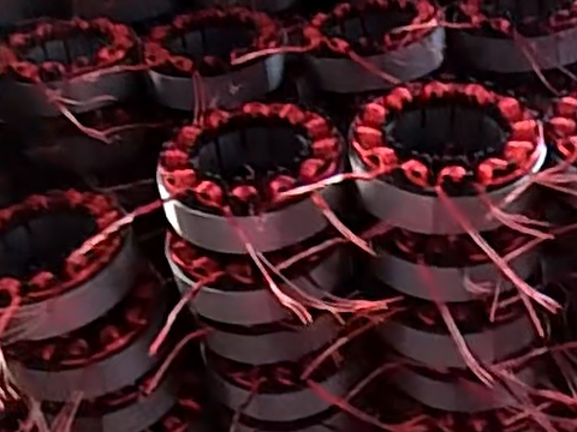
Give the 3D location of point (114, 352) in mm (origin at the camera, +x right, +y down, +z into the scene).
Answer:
(-84, 66, 398)

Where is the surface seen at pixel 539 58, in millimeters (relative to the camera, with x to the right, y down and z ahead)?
(139, -88, 456)

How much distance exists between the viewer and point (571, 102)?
0.390m

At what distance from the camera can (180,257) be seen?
0.389 metres

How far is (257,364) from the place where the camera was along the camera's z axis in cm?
42.4

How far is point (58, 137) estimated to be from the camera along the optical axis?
19.12 inches

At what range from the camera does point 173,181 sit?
0.371m

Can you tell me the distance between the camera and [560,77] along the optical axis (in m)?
0.448

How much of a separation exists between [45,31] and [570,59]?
12.64 inches

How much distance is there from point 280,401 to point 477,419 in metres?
0.103

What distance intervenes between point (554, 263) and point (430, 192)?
100 mm

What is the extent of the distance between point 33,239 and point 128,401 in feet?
0.321

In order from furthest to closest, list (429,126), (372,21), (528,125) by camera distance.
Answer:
(372,21)
(429,126)
(528,125)

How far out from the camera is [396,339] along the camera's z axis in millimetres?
403

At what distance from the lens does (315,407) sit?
42.9 cm

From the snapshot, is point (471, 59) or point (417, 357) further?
point (471, 59)

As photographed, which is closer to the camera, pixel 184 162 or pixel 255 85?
pixel 184 162

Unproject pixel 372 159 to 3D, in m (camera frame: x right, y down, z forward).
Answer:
(0.037, -0.025, 0.362)

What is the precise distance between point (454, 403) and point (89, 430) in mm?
185

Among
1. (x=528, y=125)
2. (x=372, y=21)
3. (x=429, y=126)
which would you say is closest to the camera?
(x=528, y=125)

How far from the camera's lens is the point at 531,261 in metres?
0.402

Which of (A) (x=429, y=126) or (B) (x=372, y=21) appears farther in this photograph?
(B) (x=372, y=21)

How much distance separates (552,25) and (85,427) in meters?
0.330
